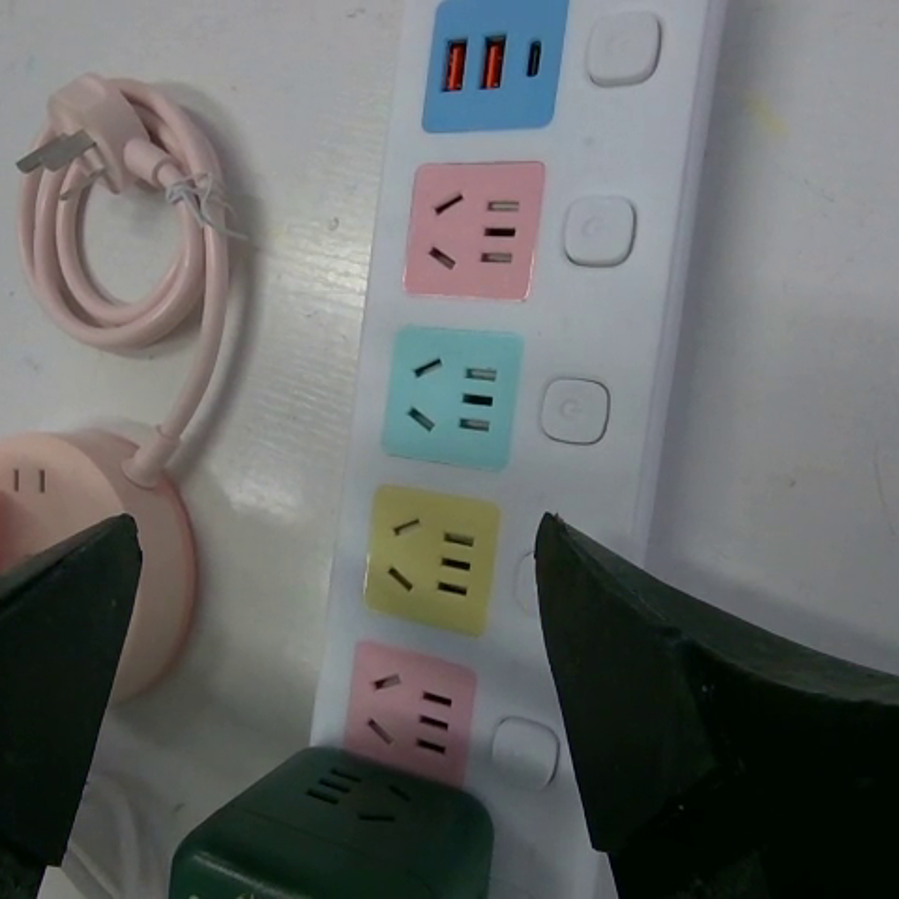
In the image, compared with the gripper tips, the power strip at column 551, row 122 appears higher.
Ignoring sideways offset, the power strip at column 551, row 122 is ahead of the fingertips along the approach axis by 9.0 centimeters.
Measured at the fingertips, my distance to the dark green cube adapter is 6.5 centimeters.
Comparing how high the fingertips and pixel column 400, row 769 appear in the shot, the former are higher.
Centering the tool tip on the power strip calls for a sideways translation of 5.0 centimeters to the right.
